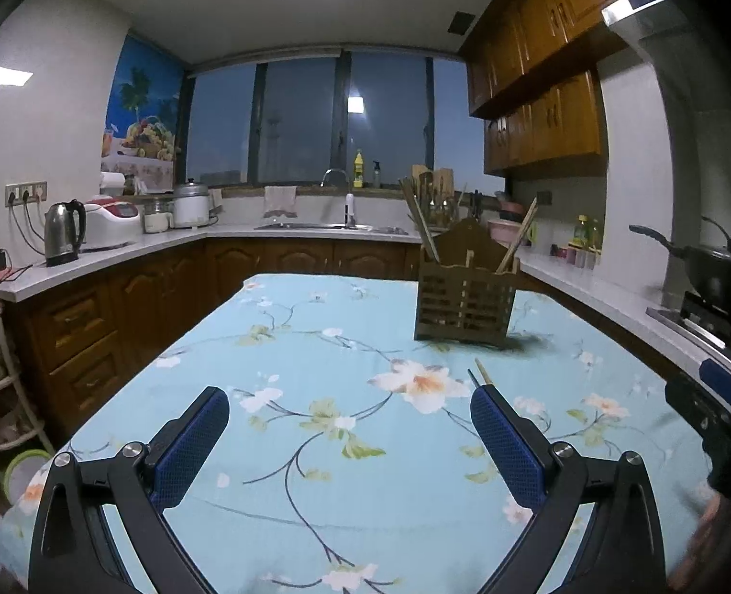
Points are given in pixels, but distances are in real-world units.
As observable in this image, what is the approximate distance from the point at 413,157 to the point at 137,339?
2.078 meters

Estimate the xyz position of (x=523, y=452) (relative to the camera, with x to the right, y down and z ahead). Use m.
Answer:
(0.045, 0.043, 0.066)

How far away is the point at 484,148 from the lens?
1.886 meters

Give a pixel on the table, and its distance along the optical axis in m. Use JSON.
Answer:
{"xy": [313, 467], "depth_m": 0.195}

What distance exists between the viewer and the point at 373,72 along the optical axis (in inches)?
72.34

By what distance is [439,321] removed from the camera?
422mm

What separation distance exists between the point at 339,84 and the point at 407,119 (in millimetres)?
606

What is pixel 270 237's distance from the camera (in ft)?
4.704

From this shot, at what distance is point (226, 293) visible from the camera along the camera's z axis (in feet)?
4.953

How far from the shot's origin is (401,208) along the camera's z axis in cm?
192.4

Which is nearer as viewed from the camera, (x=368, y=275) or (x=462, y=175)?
(x=368, y=275)

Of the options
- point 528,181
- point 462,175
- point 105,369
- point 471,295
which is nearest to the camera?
point 471,295

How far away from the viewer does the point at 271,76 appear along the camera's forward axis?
1.822 meters

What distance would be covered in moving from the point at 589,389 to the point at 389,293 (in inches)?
17.85

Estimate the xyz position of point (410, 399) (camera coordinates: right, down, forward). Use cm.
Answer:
(4.7, 10.5, 28.9)

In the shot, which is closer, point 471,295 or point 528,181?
point 471,295

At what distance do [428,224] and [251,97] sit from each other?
1.752m

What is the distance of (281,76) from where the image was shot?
1.827 m
